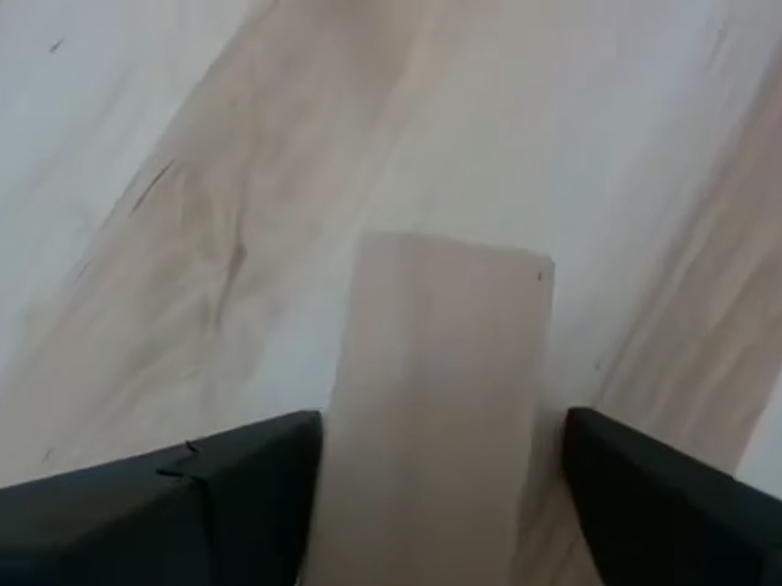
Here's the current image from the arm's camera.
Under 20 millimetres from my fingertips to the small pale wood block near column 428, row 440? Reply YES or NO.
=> YES
